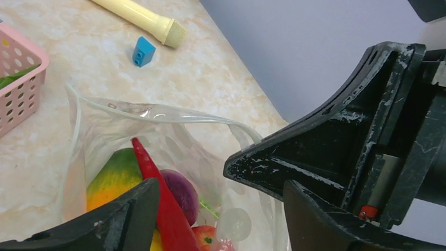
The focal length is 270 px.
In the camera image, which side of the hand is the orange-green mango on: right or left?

Left

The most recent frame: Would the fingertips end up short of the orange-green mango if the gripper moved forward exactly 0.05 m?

Yes

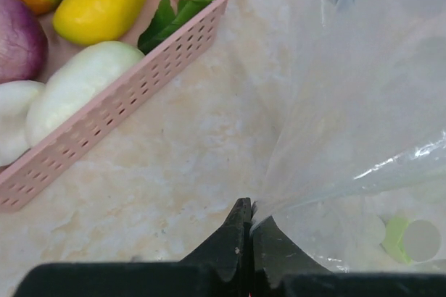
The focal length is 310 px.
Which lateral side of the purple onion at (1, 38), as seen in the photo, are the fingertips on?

Right

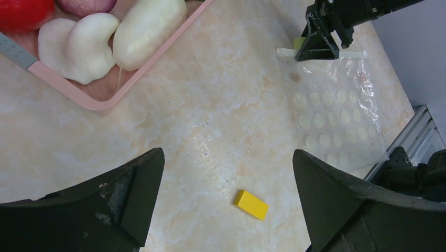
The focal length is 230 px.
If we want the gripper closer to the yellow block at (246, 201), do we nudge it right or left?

Right

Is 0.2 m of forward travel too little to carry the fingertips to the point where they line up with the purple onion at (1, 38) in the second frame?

No

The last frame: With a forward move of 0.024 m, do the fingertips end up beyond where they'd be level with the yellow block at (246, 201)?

No

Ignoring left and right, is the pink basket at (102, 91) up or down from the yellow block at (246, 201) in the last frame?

Up

